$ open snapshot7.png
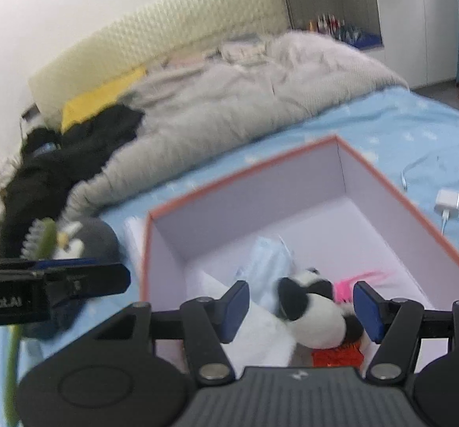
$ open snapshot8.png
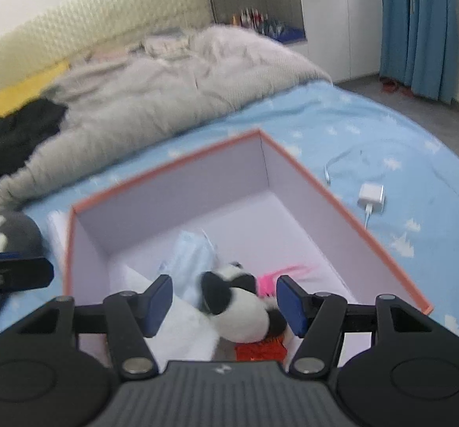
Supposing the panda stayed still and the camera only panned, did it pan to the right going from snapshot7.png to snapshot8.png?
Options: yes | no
yes
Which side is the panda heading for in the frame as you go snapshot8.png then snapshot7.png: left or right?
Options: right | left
right
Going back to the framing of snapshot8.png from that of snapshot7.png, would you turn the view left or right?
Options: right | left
right
